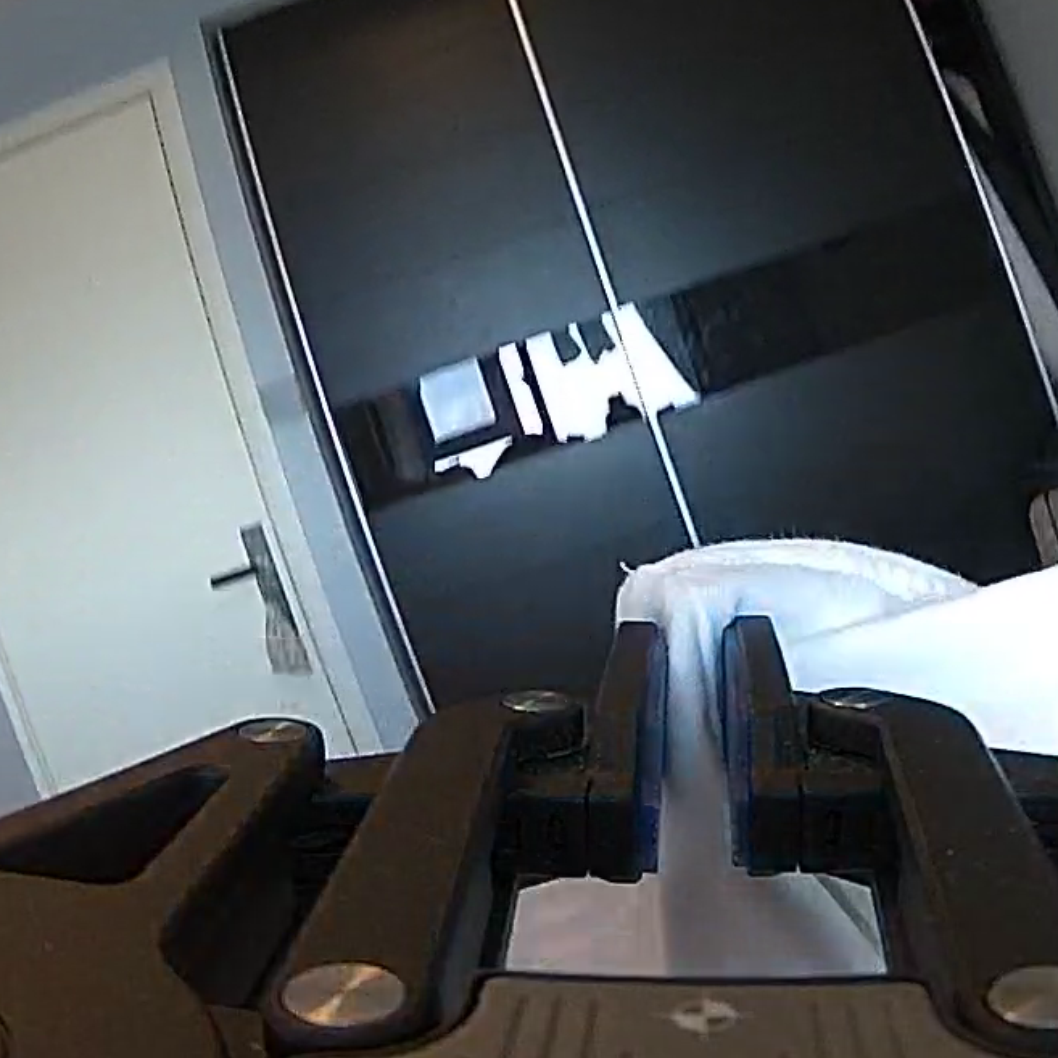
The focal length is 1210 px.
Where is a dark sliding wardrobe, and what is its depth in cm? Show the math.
Position in the image: (627, 232)
Edges: (322, 397), (971, 178)
Size in the image = sqrt((971 - 322)^2 + (397 - 178)^2) = 685 px
Actual size: about 140.1 cm
Distance = focal length * actual size / size in the image = 1210 * 140.1 / 685 = 247.5 cm
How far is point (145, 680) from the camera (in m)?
2.115
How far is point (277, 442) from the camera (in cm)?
222.4
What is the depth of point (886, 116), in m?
2.488
